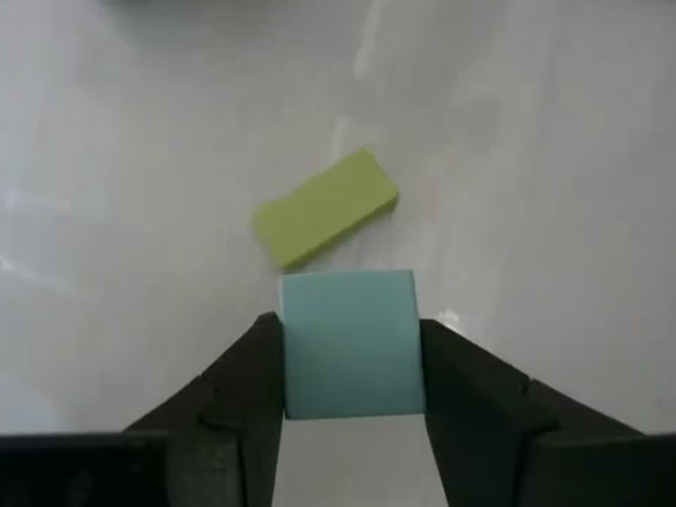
Q: Estimate the camera's range to point (131, 36). Roughly is fine.
A: 10 inches
Q: how far apart point (538, 94) and point (378, 223)
Roughly is fine.
A: 4 inches
Q: How much more distant from the viewpoint is point (489, 175) than point (440, 415)? Roughly is fine.
A: 5 inches
Q: Taking 6 inches as the threshold, is point (104, 151) beyond it from the camera?
A: yes
Q: From the camera, how far is point (538, 94)? Roughly is fine.
A: 9 inches
Q: 3.8 inches — is point (378, 223) closer than that to the camera?
A: no
